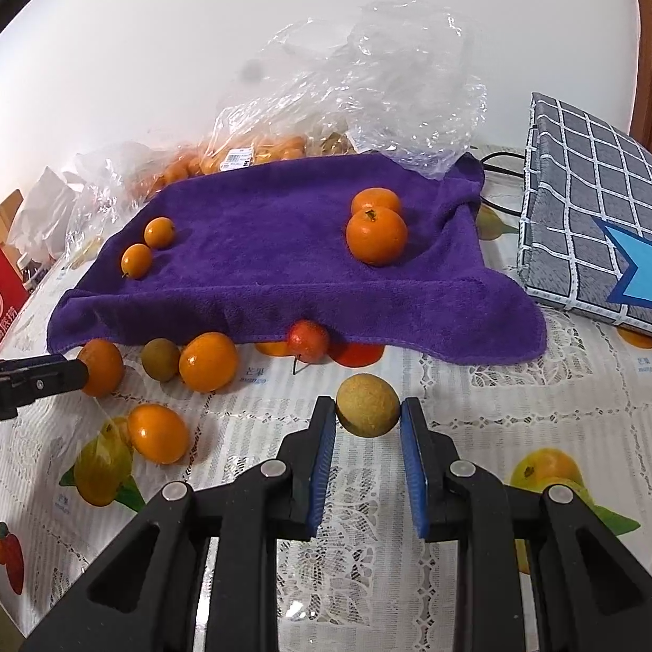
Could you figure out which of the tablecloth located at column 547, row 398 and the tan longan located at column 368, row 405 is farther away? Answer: It's the tablecloth.
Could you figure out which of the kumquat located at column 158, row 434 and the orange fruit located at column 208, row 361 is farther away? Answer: It's the orange fruit.
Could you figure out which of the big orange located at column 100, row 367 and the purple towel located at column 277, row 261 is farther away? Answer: It's the purple towel.
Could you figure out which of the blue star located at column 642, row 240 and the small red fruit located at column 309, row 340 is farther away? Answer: It's the blue star.
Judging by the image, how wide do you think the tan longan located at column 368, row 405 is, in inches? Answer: Around 0.9 in, I'd say.
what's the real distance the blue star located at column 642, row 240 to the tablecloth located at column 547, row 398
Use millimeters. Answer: Around 192 mm.
